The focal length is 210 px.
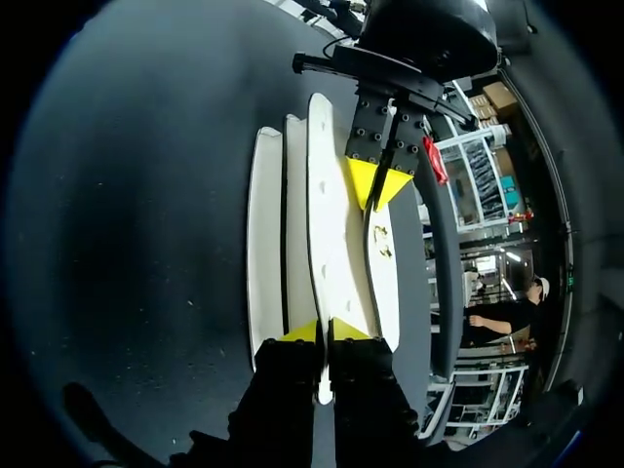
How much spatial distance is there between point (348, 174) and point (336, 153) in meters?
0.019

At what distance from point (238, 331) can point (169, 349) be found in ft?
0.159

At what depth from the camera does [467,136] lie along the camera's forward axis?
200.5cm

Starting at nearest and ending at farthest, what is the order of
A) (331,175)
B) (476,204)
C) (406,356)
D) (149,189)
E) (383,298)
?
1. (149,189)
2. (331,175)
3. (383,298)
4. (406,356)
5. (476,204)

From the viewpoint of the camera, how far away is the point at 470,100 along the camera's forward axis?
6.661ft

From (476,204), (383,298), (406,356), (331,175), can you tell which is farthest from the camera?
(476,204)

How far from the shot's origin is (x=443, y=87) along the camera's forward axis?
0.097m

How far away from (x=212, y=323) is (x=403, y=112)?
0.190m

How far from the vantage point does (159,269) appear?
8.6 cm

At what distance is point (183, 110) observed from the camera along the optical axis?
10.1cm

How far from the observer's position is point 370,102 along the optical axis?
0.117 m

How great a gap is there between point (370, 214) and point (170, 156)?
0.483ft

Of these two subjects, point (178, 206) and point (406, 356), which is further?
point (406, 356)

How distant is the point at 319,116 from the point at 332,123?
20mm

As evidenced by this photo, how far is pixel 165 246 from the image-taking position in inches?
3.57

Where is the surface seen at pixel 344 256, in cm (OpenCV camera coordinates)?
(1.4, 1.0, 13.1)

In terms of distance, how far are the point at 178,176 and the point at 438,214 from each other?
0.997 m

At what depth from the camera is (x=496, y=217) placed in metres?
1.819

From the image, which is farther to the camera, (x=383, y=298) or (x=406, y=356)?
(x=406, y=356)

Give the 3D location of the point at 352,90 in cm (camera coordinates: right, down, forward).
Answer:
(5.9, -30.5, 33.1)

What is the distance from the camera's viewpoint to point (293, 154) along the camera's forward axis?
0.143 metres

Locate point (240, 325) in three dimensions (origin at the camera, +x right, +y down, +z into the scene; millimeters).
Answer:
(-53, 54, 118)

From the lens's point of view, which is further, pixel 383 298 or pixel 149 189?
pixel 383 298
